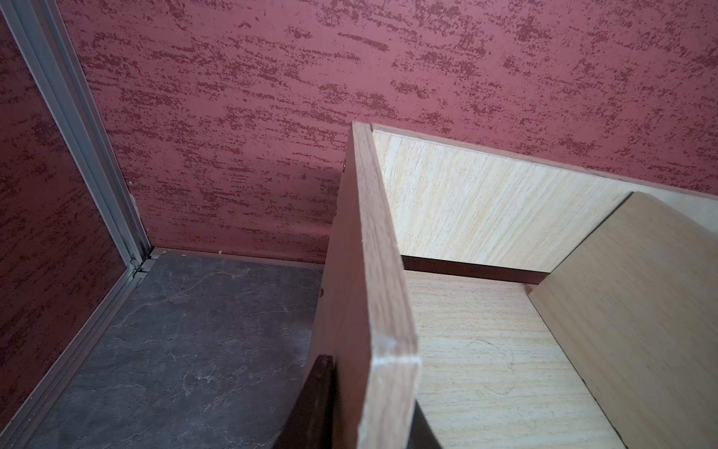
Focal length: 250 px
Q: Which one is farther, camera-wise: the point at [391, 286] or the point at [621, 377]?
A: The point at [621, 377].
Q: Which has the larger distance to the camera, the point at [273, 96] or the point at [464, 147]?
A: The point at [273, 96].
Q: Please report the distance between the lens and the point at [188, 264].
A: About 46.8 cm.
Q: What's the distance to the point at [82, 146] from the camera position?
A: About 34.6 cm.
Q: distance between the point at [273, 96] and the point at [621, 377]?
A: About 43.3 cm.
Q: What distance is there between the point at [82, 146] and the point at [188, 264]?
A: About 22.1 cm.
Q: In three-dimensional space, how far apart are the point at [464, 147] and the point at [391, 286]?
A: About 10.9 cm.
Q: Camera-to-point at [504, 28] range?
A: About 31.5 cm.
